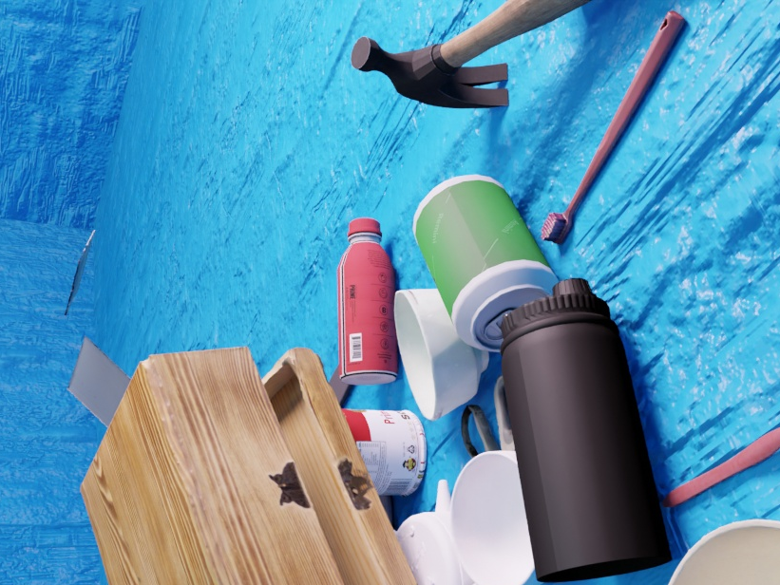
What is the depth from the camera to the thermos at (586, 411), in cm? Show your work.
Edges: (561, 280), (618, 574)
Actual size parallel to the image plane ≈ 20.2 cm
Size in pixels = √((618 − 561)² + (574 − 280)²) = 299 px
Focal length ≈ 870 px
Depth = focal length × actual size ÷ size in pixels = 870 × 20.2 ÷ 299 = 58.8 cm
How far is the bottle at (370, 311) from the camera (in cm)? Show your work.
Edges: (364, 218), (367, 385)
Actual size parallel to the image plane ≈ 17.9 cm
Size in pixels = √((367 − 364)² + (385 − 218)²) = 167 px
Depth = focal length × actual size ÷ size in pixels = 870 × 17.9 ÷ 167 = 93.3 cm
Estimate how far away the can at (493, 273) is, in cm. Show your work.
Edges: (417, 206), (499, 351)
Actual size parallel to the image plane ≈ 13.4 cm
Size in pixels = √((499 − 417)² + (351 − 206)²) = 167 px
Depth = focal length × actual size ÷ size in pixels = 870 × 13.4 ÷ 167 = 69.8 cm
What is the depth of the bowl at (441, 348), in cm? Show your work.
Edges: (402, 289), (449, 413)
Actual size parallel to the image plane ≈ 11.5 cm
Size in pixels = √((449 − 402)² + (413 − 289)²) = 133 px
Depth = focal length × actual size ÷ size in pixels = 870 × 11.5 ÷ 133 = 75.2 cm
